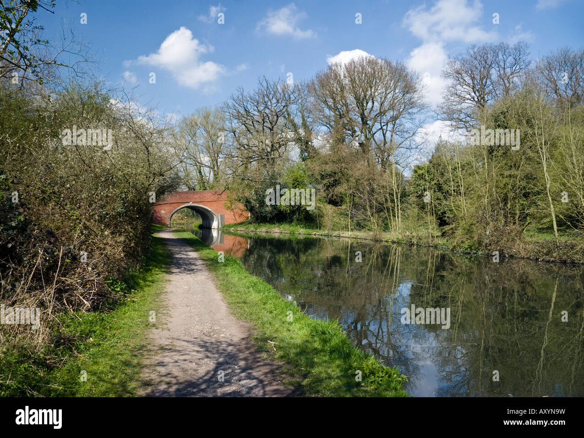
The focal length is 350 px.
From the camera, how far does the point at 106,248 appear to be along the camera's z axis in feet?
25.0

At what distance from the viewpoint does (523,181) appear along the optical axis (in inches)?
716

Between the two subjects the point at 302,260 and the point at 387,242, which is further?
the point at 387,242

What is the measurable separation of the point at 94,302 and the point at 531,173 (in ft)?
65.7

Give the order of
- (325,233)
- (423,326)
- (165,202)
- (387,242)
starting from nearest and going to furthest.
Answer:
(423,326), (387,242), (325,233), (165,202)

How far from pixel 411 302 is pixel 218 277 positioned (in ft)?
18.6

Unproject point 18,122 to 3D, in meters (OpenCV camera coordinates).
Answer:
(-7.35, -2.59, 9.48)

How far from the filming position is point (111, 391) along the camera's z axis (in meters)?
3.87

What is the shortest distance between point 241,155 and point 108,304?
90.2 ft

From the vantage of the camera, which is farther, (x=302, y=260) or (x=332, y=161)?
(x=332, y=161)

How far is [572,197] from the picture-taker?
1541 cm

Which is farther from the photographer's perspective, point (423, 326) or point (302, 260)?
point (302, 260)

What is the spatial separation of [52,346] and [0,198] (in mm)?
2288

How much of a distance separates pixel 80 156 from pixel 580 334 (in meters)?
11.9

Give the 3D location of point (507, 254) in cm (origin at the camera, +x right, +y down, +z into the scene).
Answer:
(1053, 171, 1734)

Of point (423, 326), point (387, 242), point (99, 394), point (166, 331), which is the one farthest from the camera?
point (387, 242)

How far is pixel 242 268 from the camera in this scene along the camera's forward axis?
13109mm

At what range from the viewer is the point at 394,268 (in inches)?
589

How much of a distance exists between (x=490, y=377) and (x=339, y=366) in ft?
7.97

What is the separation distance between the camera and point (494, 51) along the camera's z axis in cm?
3106

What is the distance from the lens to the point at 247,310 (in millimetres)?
7488

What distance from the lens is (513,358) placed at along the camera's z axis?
608cm

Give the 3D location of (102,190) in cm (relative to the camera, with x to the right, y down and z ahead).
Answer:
(-469, -71, 877)
